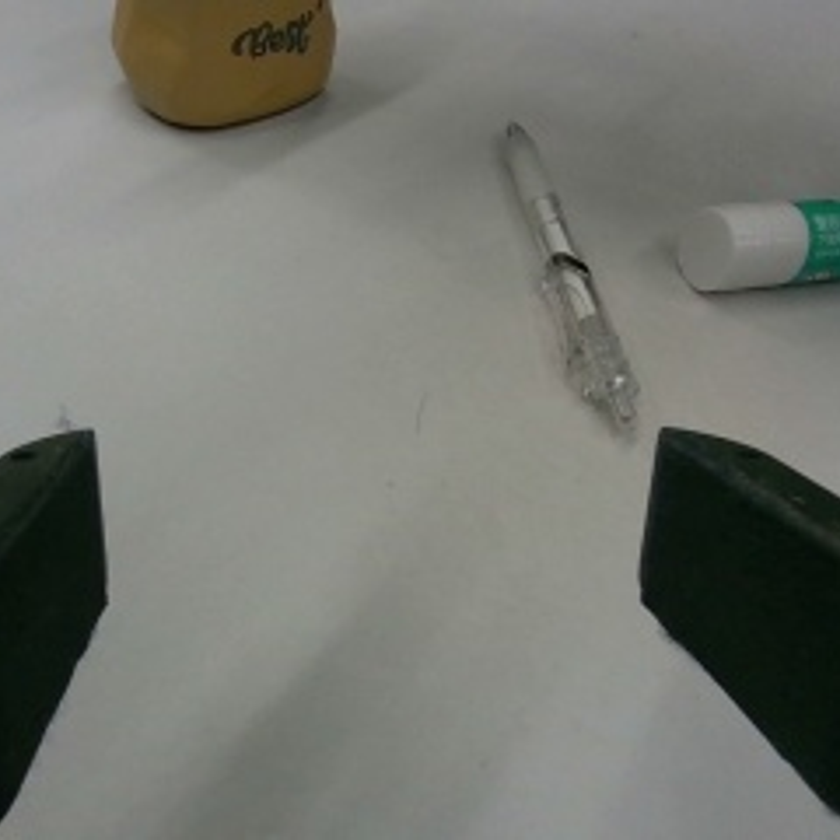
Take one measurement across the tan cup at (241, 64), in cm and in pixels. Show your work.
Real size: about 7.8 cm
Endpoints: (124, 64), (330, 64)
Apparent size = 330 - 124 = 206 px
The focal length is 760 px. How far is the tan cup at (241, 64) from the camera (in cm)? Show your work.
Distance = focal length * real size / apparent size = 760 * 7.8 / 206 = 28.8 cm
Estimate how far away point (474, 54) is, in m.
0.345
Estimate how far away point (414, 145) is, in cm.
29.0
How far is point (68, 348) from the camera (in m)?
0.211
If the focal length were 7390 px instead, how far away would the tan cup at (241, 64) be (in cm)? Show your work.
Distance = focal length * real size / apparent size = 7390 * 7.8 / 206 = 279.8 cm
